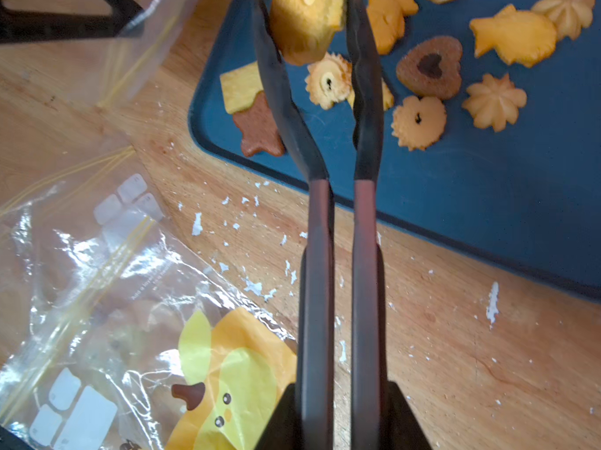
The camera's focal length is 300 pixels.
If a divider were set up midway between the brown heart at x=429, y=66 and the brown star cookie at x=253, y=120, which compartment would the brown star cookie end up in, from the camera's view: left or right?
A: right
B: left
Answer:
B
If you cut the picture in two and binned the half with the brown heart, which half, left or right, did you bin?
A: right
B: left
Answer:
A
